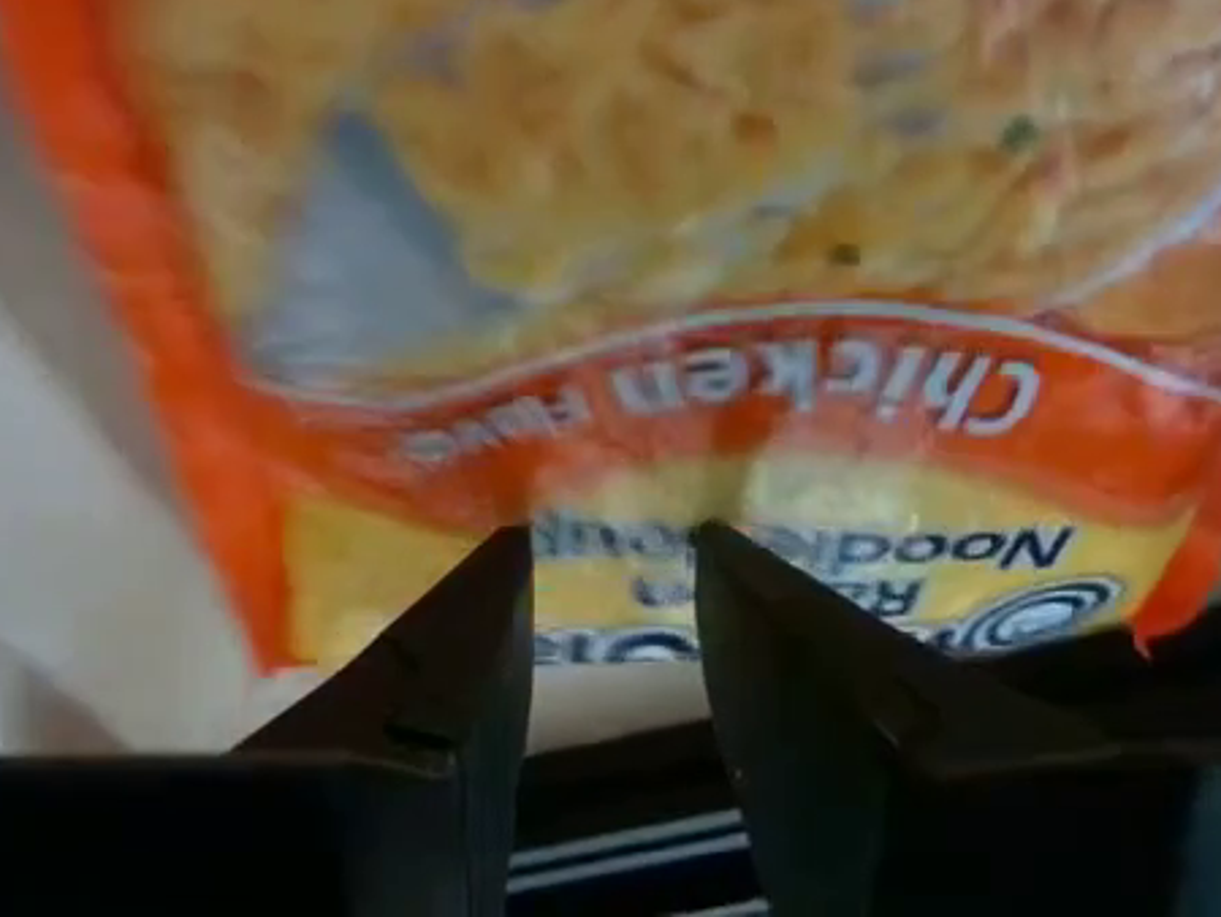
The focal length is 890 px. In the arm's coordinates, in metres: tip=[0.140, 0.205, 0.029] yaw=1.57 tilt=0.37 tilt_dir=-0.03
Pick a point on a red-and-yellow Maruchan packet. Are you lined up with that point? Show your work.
Red-and-yellow Maruchan packet: pixel (837, 242)
Spot straight below the gripper: (633, 526)
Error right in the image ≈ 0.018 m
Error up in the image ≈ 0.041 m
Image right, in the arm's axes = (cos(yaw), sin(yaw)) = (cos(1.57), sin(1.57)) = (0.001, 1.000)
Image up, in the arm's axes = (-sin(yaw), cos(yaw)) = (-1.000, 0.001)
Move = error right × image right + error up × image up = 0.018 × (0.001, 1.000) + 0.041 × (-1.000, 0.001) = (-0.041, 0.018) m
Target = tip + move = (0.140, 0.205) + (-0.041, 0.018) = (0.099, 0.223) m
Distance to move = √((-0.041)² + 0.018²) = 0.045 m
Lined up (within 0.02 m)? 0.045 ≥ 0.02, so no
